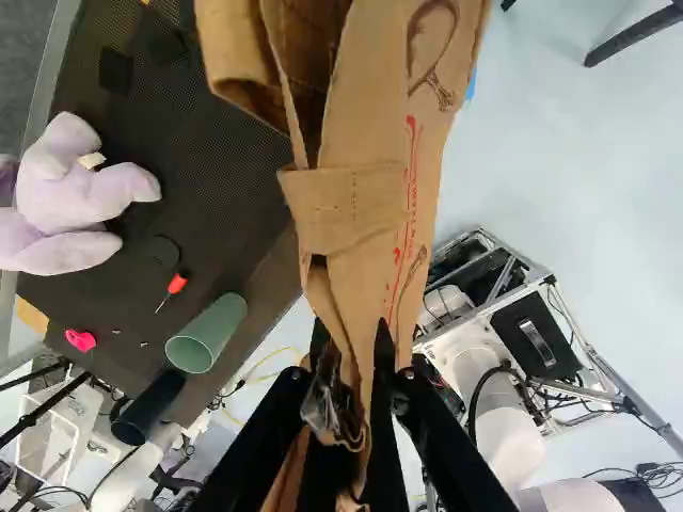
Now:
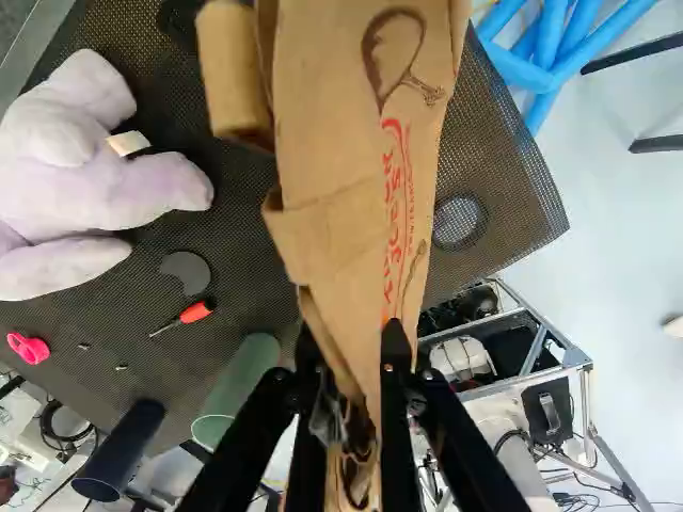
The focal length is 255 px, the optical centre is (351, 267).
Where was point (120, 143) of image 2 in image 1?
[86, 161]
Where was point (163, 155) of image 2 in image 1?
[119, 165]
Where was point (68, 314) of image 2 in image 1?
[101, 306]
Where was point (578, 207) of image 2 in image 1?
[549, 138]
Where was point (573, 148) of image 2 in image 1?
[522, 83]
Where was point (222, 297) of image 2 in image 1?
[192, 267]
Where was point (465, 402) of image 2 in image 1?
[436, 338]
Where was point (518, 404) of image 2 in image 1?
[489, 331]
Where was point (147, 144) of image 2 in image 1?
[104, 159]
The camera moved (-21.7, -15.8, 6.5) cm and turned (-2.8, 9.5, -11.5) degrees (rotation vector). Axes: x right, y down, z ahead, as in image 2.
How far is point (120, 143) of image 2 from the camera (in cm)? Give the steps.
Same point in image 1: (86, 161)
Lens distortion: too large to triangulate
Depth by eye ≈ 26.8 cm
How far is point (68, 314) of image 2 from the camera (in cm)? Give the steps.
Same point in image 1: (101, 306)
Lens distortion: too large to triangulate
Depth by eye ≈ 47.5 cm
